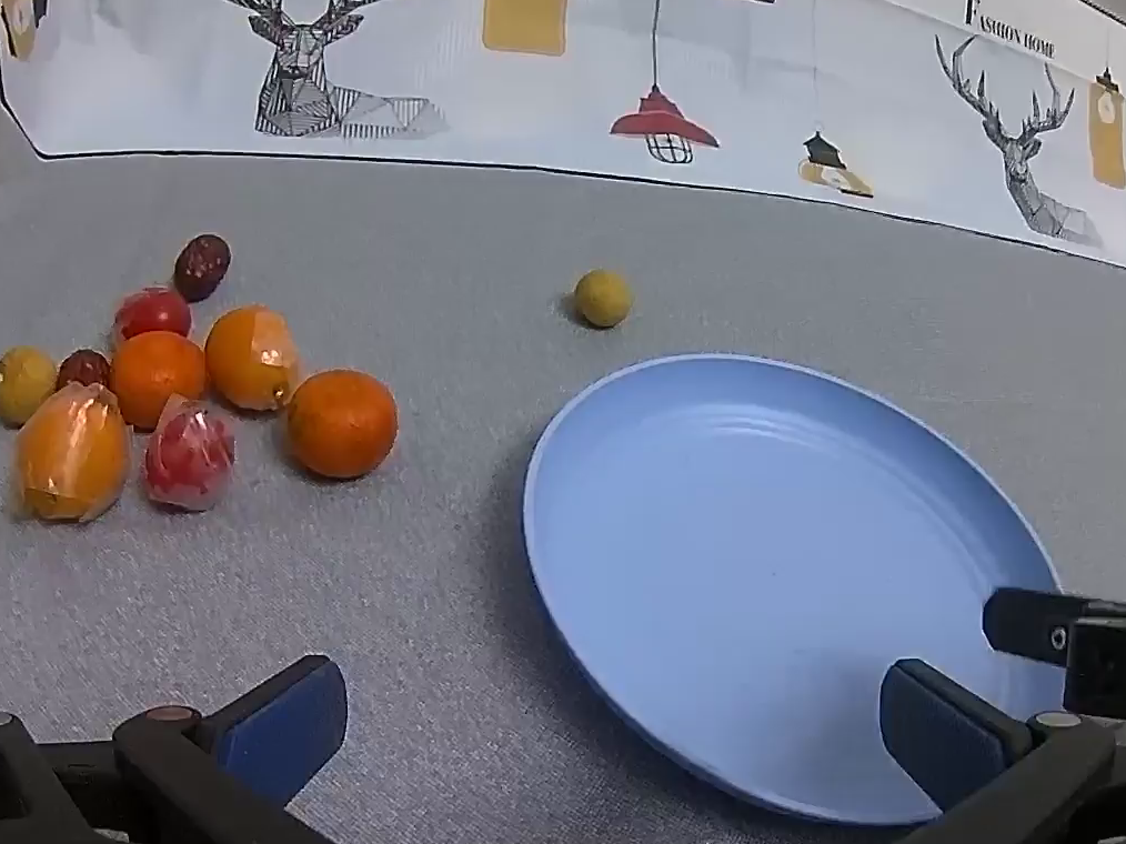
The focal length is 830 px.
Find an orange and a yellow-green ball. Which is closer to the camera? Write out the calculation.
Orange: pixel (343, 412), depth: about 26.0 cm
Yellow-green ball: pixel (602, 297), depth: about 37.5 cm
Compare the depths: 26.0 < 37.5
Closer: orange
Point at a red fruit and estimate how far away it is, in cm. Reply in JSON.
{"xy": [158, 307], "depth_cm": 27.7}
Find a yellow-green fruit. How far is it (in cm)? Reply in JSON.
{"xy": [22, 372], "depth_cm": 23.6}
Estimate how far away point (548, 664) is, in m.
0.239
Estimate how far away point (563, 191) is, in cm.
47.4
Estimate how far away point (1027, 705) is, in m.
0.252
